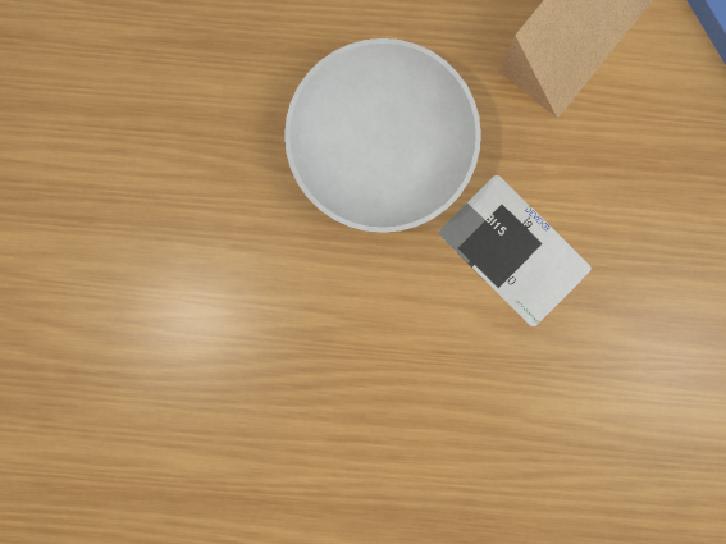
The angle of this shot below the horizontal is 86 degrees.
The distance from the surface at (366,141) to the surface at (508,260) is 118 mm.
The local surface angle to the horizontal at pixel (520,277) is 0 degrees.
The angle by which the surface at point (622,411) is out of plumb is 90 degrees.
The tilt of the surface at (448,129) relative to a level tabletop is 41 degrees.
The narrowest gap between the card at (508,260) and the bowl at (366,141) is 20 mm.
